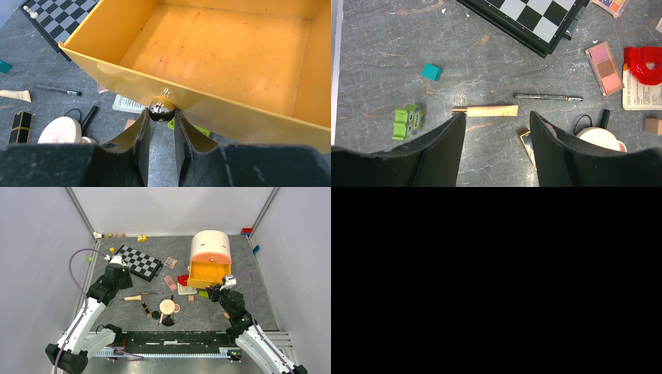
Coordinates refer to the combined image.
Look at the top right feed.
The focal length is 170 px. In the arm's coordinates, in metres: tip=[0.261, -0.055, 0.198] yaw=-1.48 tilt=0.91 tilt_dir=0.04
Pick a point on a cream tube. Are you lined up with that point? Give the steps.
Cream tube: at (487, 111)
Going straight down, the gripper lands at: (491, 106)
Gap right in the image ≈ -0.008 m
Gap up in the image ≈ -0.010 m
Image right, in the arm's axes = (cos(yaw), sin(yaw)) = (cos(-1.48), sin(-1.48)) = (0.091, -0.996)
Image up, in the arm's axes = (-sin(yaw), cos(yaw)) = (0.996, 0.091)
Move = gap right * image right + gap up * image up = -0.008 * (0.091, -0.996) + (-0.010) * (0.996, 0.091) = (-0.011, 0.007) m
Goal = tip + move = (0.261, -0.055) + (-0.011, 0.007) = (0.250, -0.048) m
Length of the move = sqrt((-0.011)^2 + 0.007^2) = 0.013 m
Lined up (within 0.02 m)? 0.013 < 0.02, so yes
